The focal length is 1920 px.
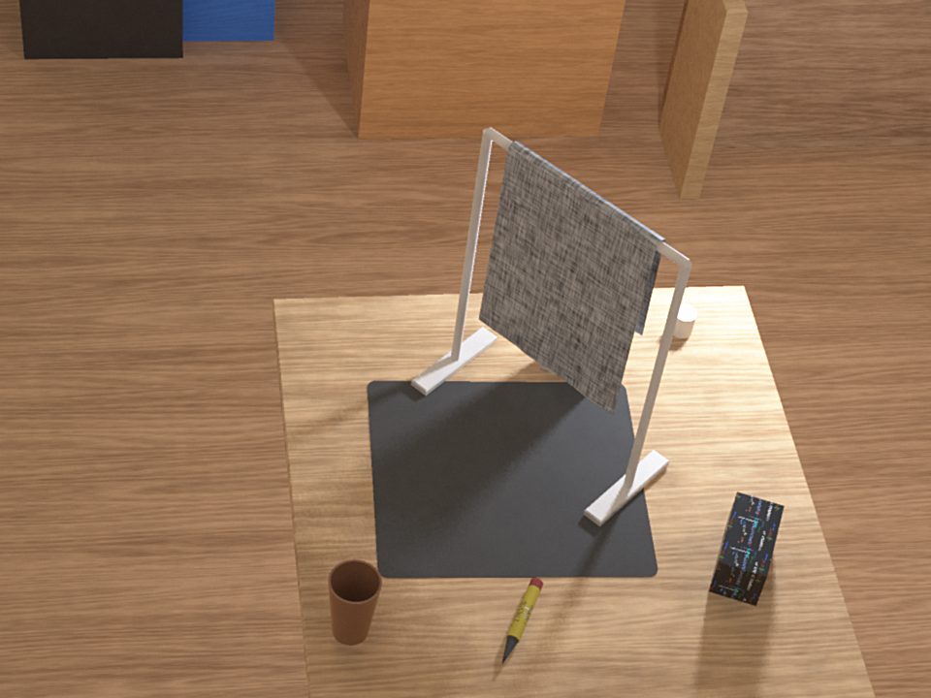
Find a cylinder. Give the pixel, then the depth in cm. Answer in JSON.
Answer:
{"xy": [685, 322], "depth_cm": 293.1}

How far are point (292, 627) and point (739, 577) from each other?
1.218m

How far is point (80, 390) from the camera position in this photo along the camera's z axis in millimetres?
3907

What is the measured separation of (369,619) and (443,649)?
0.372ft

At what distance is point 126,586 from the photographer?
359.8cm

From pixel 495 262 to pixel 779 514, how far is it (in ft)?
1.725

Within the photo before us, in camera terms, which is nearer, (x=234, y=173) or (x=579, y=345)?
(x=579, y=345)

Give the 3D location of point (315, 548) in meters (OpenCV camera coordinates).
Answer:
(-0.205, 0.273, 2.620)

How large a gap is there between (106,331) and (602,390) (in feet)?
5.520

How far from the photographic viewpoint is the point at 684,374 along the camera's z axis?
290.7 cm

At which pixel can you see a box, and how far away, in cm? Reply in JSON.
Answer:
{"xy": [747, 549], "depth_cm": 260.5}

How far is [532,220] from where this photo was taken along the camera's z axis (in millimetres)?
2552

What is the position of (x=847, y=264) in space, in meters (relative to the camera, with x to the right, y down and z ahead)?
(0.875, -0.194, 4.391)

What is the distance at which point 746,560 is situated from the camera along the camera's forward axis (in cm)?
259.2

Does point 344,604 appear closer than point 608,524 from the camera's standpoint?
Yes

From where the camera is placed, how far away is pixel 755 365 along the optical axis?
2935mm

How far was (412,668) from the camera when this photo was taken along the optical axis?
98.66 inches

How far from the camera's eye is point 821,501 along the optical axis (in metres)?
3.909
